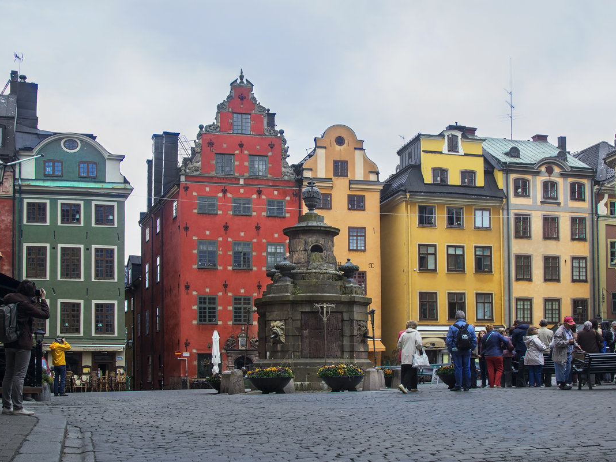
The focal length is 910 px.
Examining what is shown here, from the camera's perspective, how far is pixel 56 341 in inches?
1105

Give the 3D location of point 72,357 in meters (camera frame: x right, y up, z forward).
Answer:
(-12.73, -6.84, 49.27)

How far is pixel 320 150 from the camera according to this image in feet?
182

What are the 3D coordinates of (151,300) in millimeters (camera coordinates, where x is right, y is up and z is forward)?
(-10419, -4623, 60714)

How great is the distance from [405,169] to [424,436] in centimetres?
4779

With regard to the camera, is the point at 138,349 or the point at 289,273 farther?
the point at 138,349

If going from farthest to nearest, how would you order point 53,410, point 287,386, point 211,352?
point 211,352 → point 287,386 → point 53,410

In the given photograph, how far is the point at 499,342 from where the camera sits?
23.3 m

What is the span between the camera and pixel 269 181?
54.3m

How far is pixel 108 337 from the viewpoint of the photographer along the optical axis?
50063 mm

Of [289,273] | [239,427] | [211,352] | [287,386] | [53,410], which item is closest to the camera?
[239,427]

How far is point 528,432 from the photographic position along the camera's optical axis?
11.3m

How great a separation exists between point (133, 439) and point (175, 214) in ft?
143

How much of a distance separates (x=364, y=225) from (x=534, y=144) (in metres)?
16.9

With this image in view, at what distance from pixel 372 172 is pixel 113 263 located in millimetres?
16725

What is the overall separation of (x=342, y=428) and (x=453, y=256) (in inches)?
1796

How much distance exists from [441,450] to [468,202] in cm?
4844

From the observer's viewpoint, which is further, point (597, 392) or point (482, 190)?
point (482, 190)

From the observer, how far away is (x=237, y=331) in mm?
51923

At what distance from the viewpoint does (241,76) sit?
54.4 metres

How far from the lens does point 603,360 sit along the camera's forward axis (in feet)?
68.8

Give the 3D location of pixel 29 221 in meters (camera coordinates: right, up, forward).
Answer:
(-15.36, 0.54, 50.24)

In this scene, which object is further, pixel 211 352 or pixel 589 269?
pixel 589 269
